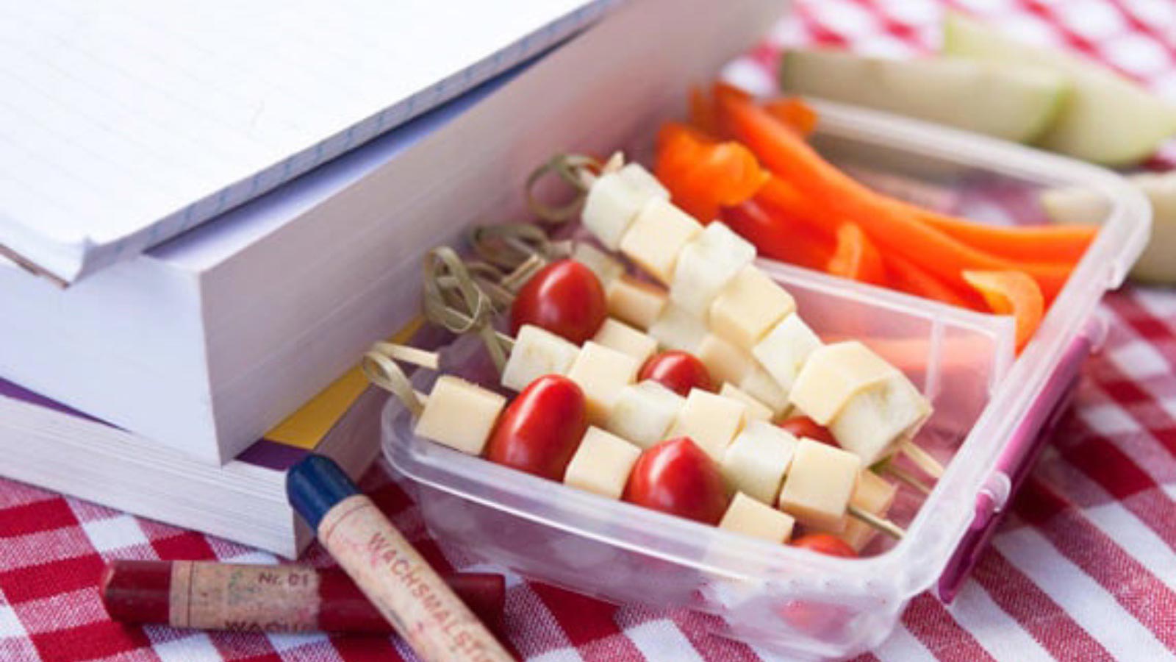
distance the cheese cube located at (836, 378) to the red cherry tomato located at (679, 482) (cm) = 4.7
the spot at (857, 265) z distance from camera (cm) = 58.6
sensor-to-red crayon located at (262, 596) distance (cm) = 50.4
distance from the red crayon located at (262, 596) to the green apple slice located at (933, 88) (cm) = 27.6
